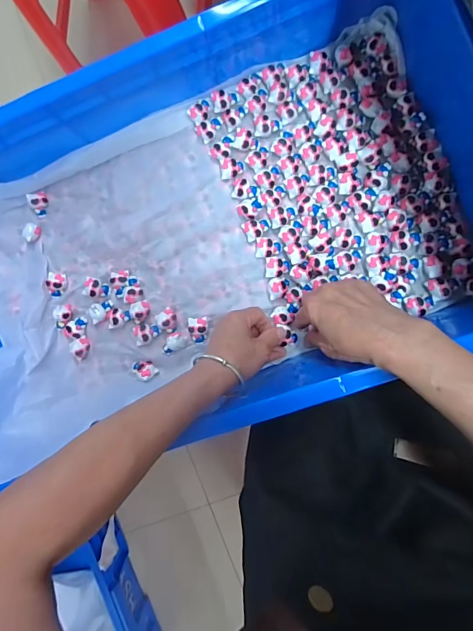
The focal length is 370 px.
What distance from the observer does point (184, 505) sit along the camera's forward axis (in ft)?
3.475

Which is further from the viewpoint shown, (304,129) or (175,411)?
(304,129)

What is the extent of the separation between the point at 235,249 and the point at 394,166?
214 mm

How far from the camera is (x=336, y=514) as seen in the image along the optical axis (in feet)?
1.233

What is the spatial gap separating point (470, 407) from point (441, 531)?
0.512 feet

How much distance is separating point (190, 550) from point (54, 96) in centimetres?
109.9

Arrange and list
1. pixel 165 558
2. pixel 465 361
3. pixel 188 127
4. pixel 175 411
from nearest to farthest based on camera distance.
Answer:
pixel 465 361 → pixel 175 411 → pixel 188 127 → pixel 165 558

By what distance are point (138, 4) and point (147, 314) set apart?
1.914ft

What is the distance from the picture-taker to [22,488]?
27.7cm

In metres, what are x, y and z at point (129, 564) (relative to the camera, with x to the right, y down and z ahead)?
(-0.289, 0.655, 1.080)

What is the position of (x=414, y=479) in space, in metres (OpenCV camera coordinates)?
(0.179, 0.162, 0.411)

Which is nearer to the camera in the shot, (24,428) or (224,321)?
(224,321)

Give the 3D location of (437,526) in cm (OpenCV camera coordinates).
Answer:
(18.0, 18.6, 37.3)

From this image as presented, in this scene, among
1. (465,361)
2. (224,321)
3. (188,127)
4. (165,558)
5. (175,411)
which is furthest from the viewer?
(165,558)

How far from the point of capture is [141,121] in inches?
17.86

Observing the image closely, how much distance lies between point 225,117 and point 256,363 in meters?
0.309

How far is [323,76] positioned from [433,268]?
26.6cm

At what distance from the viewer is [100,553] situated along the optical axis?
957 millimetres

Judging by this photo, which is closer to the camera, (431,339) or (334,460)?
(431,339)

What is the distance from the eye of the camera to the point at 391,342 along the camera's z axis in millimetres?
311

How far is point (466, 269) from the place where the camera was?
0.427m

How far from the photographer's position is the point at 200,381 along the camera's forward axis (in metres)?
0.354

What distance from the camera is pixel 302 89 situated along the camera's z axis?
1.389ft
